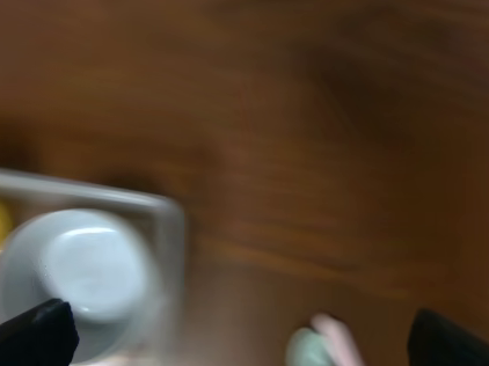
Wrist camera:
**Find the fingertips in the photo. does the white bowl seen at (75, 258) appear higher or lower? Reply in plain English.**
In the photo, the white bowl seen at (75, 258) appears higher than the fingertips.

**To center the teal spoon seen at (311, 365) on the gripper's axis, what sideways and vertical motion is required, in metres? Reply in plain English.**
The sideways and vertical offset from the gripper's axis to the teal spoon seen at (311, 365) is 0.07 m to the right and 0.22 m down.

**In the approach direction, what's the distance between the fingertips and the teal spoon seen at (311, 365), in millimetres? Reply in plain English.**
The fingertips would come level with the teal spoon seen at (311, 365) after a forward move of 183 mm.

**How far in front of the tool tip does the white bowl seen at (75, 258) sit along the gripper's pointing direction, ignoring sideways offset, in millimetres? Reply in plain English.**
Measured along the approach axis, the fingertips are short of the white bowl seen at (75, 258) by 206 mm.

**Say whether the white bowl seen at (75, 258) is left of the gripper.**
Yep

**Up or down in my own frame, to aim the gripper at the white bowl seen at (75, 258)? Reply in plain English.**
To aim directly at the white bowl seen at (75, 258), the end effector must shift, in its own frame, down.

